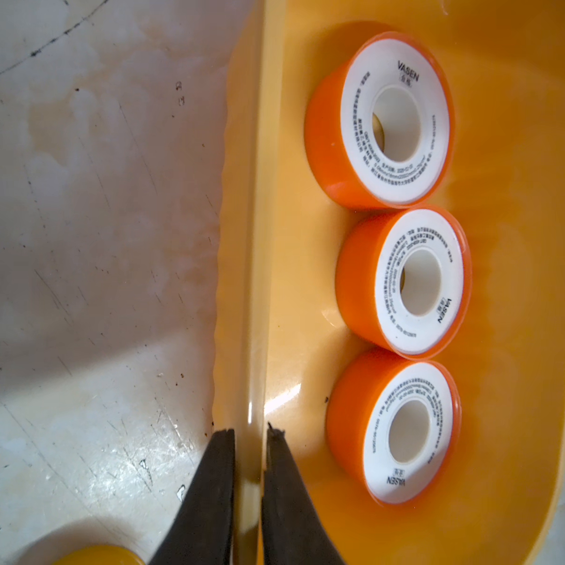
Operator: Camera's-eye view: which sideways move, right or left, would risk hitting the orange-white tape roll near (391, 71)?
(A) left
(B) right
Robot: (B) right
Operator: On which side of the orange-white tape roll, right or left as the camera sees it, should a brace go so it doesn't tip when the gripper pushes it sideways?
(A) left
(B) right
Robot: (B) right
